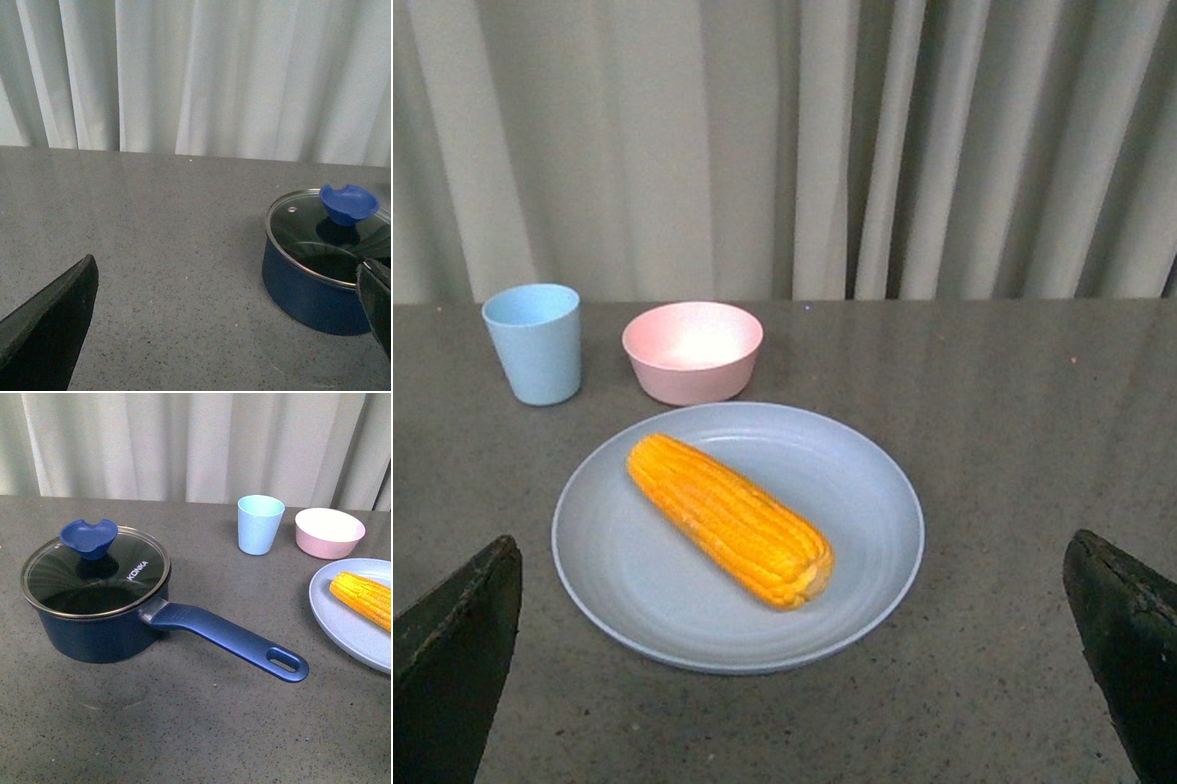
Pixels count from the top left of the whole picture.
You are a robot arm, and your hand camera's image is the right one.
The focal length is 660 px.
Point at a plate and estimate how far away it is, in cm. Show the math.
Position in the image: (621, 562)
Edge pixels: (550, 537), (925, 537)
Size in the image = 925 − 550 = 375 px
Real size ≈ 21.6 cm
Depth = focal length × real size ÷ size in the image = 660 × 21.6 ÷ 375 = 38.0 cm
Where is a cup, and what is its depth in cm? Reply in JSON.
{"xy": [534, 342], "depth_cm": 50.4}
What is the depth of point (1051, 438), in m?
0.505
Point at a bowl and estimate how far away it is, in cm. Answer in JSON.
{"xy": [692, 350], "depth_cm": 60.6}
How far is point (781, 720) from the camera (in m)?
0.316
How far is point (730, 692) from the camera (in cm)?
32.8
